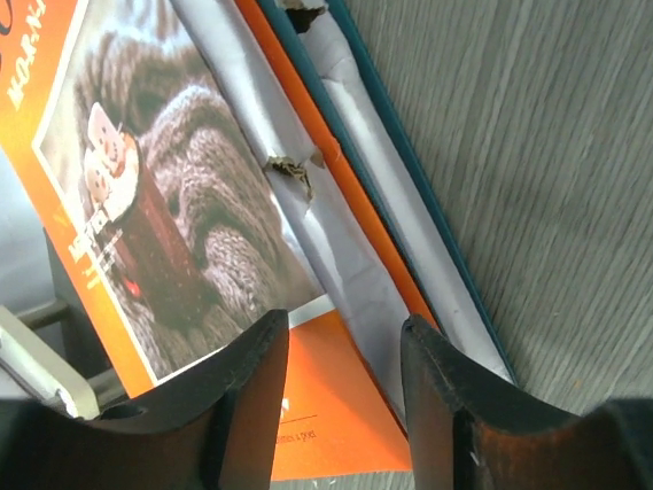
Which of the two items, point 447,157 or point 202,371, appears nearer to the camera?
point 202,371

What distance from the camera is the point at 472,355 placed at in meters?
0.166

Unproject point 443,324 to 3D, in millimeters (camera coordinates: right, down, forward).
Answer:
(40, 27, 166)

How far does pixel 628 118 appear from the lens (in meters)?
0.134

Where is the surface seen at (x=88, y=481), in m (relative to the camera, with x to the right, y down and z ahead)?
(-0.021, 0.021, 0.044)

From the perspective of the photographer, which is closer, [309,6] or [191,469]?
[191,469]

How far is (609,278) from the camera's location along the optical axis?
0.148 meters

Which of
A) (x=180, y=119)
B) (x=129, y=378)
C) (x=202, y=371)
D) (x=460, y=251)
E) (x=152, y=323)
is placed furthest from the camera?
(x=129, y=378)

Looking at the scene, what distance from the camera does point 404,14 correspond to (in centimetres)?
17.1

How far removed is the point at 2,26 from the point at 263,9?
0.458 ft

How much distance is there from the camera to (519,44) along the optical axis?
14.9 cm

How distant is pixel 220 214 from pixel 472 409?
0.360 ft

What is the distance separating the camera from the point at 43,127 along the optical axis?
0.226 m

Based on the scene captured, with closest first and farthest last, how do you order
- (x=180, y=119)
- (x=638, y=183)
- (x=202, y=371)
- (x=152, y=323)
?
1. (x=202, y=371)
2. (x=638, y=183)
3. (x=180, y=119)
4. (x=152, y=323)

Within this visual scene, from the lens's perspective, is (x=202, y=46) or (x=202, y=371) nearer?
(x=202, y=371)

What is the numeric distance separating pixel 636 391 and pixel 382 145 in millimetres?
114

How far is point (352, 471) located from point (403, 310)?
2.08 inches

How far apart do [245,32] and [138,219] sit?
9.1cm

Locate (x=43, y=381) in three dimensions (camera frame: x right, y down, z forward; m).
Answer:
(-0.225, 0.109, 0.400)

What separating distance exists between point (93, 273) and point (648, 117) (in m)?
0.231

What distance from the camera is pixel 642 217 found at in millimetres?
138

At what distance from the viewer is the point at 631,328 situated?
0.484 ft

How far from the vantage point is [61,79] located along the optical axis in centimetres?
20.3
